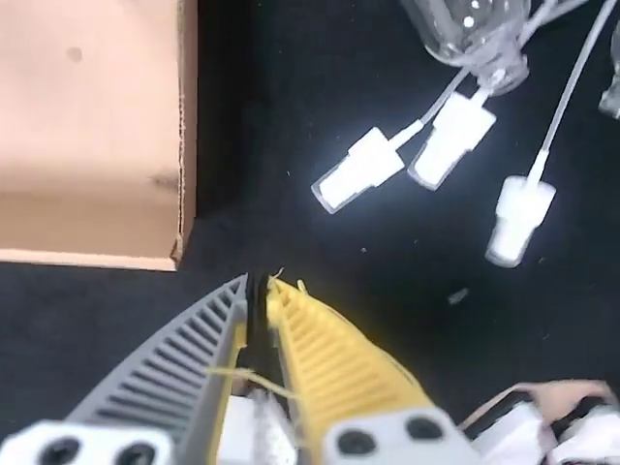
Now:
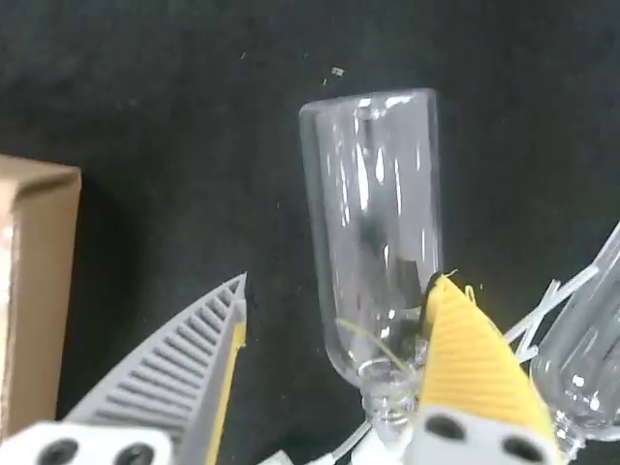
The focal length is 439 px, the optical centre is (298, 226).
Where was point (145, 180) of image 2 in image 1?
out of view
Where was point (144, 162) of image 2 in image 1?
out of view
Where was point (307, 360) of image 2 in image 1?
[392, 58]
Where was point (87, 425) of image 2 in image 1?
on the gripper
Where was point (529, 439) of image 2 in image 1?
on the gripper
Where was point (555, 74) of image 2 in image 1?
out of view
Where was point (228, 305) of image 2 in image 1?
on the gripper
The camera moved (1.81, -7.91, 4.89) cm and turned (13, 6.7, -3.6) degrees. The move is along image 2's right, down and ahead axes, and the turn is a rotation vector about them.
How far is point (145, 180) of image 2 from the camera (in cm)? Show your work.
In image 1: out of view, so can't triangulate
Depth ≈ 15.4 cm
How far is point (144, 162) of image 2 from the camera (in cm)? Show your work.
In image 1: out of view, so can't triangulate
Depth ≈ 15.3 cm
